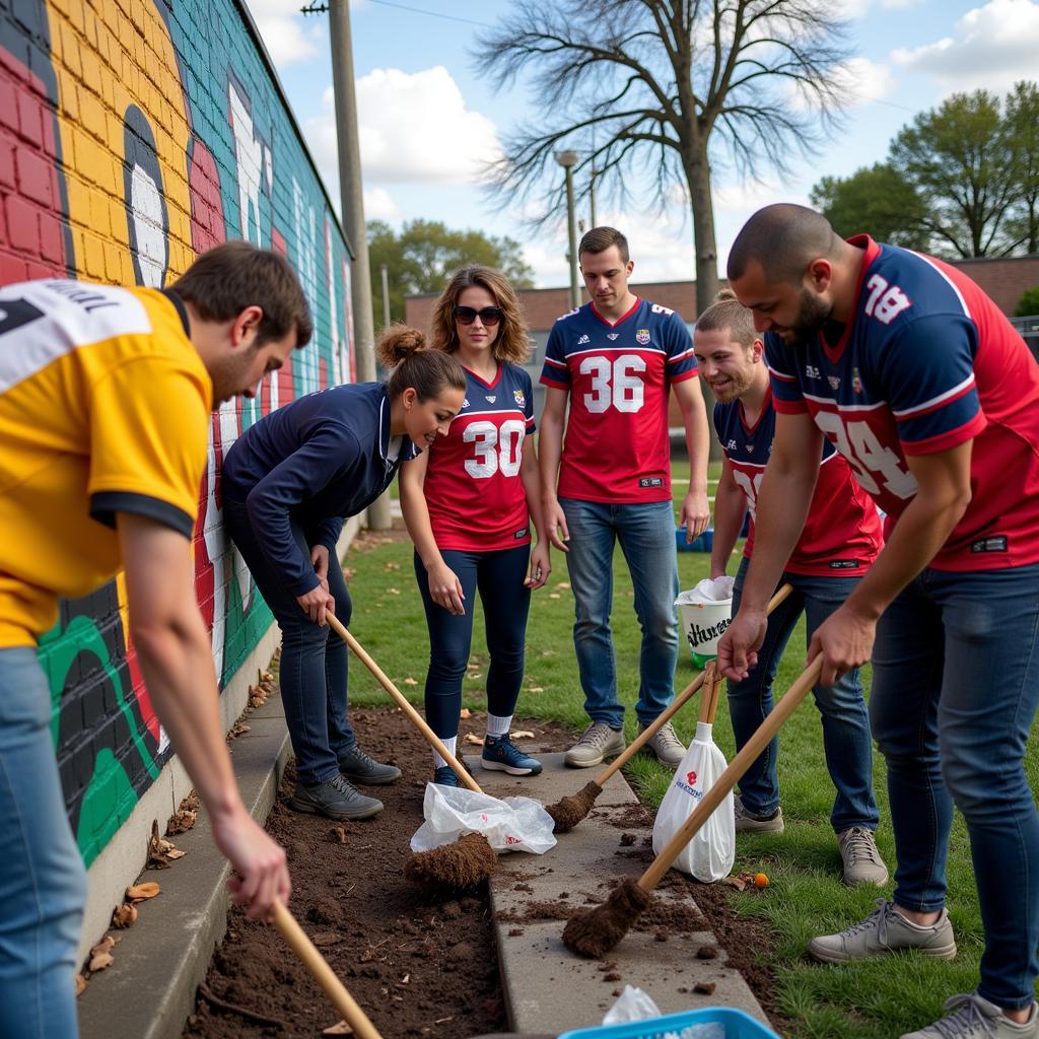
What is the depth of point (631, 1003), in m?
2.480
